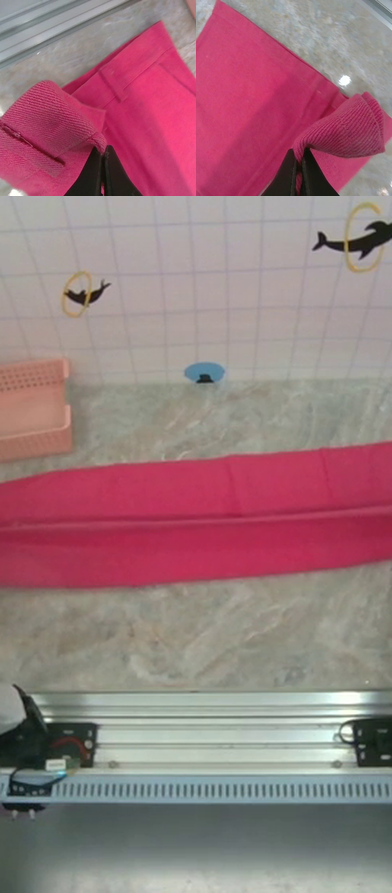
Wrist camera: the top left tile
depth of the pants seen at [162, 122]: 24 centimetres.
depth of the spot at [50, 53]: 19 centimetres.
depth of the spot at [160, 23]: 23 centimetres.
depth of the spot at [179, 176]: 26 centimetres.
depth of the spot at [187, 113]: 25 centimetres.
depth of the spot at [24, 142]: 11 centimetres.
